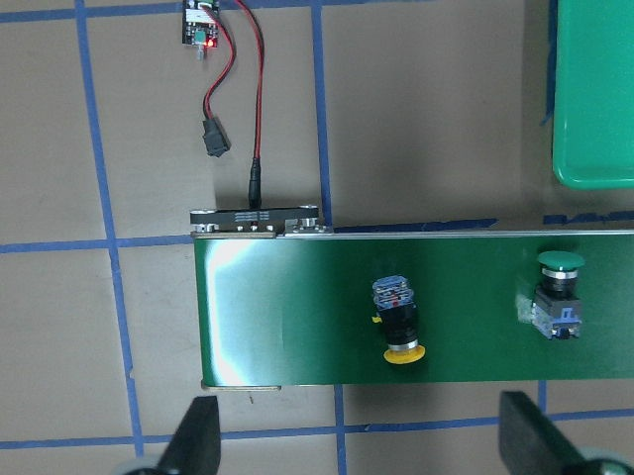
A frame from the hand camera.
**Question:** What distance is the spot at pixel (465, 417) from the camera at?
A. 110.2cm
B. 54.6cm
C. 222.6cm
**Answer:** B

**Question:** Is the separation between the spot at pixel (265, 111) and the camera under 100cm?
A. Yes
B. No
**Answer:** A

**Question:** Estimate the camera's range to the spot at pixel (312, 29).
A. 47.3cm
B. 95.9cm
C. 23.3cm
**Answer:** A

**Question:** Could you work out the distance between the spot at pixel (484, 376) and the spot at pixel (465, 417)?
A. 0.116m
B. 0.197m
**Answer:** A

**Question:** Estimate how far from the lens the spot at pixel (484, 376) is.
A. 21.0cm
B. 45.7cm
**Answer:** B

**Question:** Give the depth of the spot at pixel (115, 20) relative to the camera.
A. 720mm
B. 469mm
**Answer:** B

